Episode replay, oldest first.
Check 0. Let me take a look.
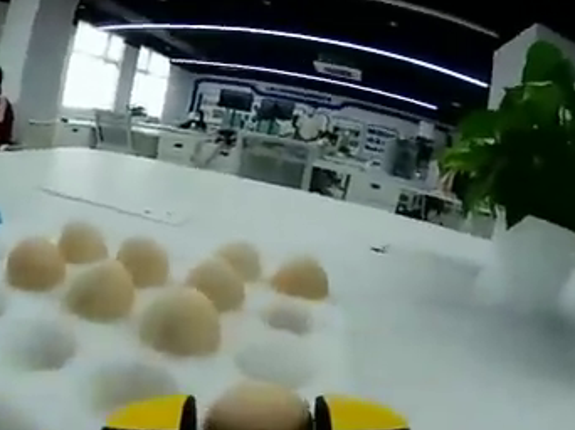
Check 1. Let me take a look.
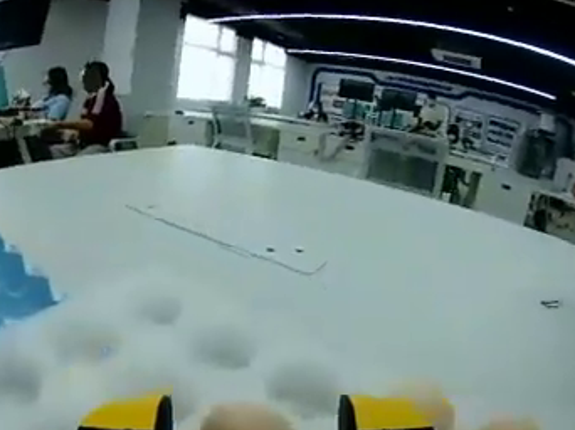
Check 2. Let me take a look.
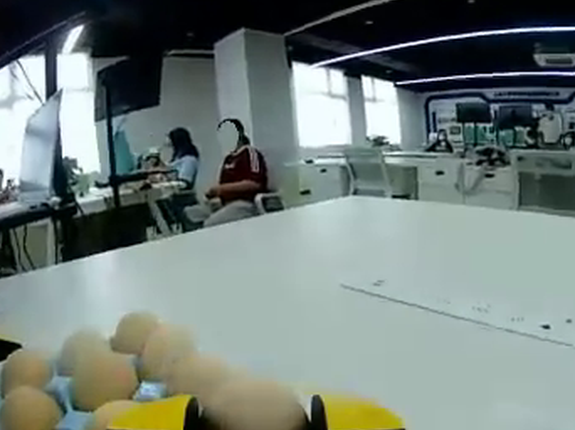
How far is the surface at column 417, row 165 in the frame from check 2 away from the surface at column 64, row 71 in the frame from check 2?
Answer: 4.262 m
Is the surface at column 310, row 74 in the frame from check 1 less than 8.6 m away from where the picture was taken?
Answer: yes
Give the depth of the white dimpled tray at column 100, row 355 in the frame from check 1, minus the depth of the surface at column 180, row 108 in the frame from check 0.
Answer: -5.691 m
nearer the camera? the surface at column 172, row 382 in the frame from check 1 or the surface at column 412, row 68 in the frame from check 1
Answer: the surface at column 172, row 382 in the frame from check 1
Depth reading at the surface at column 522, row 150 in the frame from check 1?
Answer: 2.612 m
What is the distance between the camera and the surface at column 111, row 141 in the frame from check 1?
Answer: 2.246 m
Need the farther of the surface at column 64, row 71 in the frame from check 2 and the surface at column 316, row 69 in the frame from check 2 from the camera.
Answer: the surface at column 316, row 69 in the frame from check 2
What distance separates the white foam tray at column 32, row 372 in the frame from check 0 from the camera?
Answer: 0.107 m
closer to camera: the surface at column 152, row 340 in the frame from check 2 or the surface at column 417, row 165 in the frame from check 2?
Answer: the surface at column 152, row 340 in the frame from check 2
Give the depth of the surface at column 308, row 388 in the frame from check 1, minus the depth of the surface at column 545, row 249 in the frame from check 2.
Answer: -0.308 m
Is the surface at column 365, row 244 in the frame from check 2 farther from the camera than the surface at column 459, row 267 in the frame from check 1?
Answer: yes
